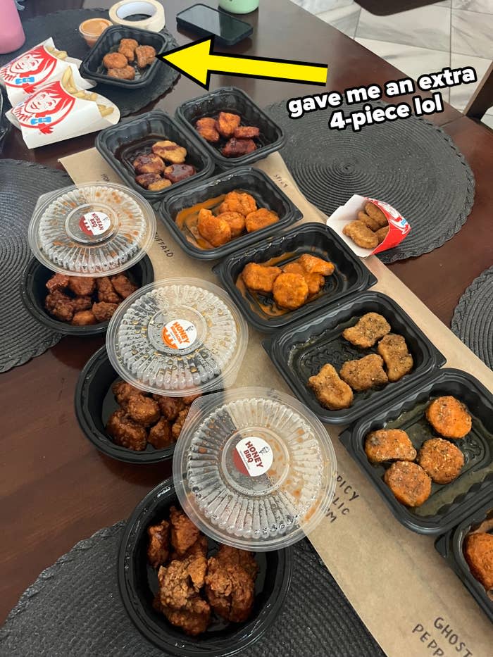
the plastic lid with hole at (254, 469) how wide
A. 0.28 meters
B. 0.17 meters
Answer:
B.
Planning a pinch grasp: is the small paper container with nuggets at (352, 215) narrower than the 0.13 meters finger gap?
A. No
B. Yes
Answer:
B.
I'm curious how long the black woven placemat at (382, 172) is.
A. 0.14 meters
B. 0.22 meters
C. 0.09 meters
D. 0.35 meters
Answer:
D.
